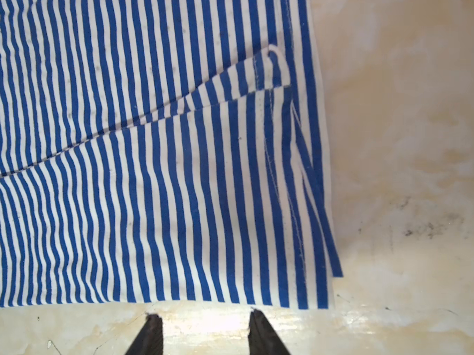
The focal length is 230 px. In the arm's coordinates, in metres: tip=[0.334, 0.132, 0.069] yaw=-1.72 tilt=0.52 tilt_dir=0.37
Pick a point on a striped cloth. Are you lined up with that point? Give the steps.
Striped cloth: at (104, 158)
Going straight down, the gripper lands at: (227, 275)
Gap right in the picture ≈ -0.087 m
Gap up in the picture ≈ 0.071 m
Picture right, in the arm's axes = (cos(yaw), sin(yaw)) = (cos(-1.72), sin(-1.72)) = (-0.149, -0.989)
Picture up, in the arm's axes = (-sin(yaw), cos(yaw)) = (0.989, -0.149)
Move = gap right · picture right + gap up · picture up = -0.087 · (-0.149, -0.989) + 0.071 · (0.989, -0.149) = (0.083, 0.075) m
Target = tip + move = (0.334, 0.132) + (0.083, 0.075) = (0.417, 0.207) m
Distance to move = √(0.083² + 0.075²) = 0.112 m
Lined up (within 0.02 m)? 0.112 ≥ 0.02, so no
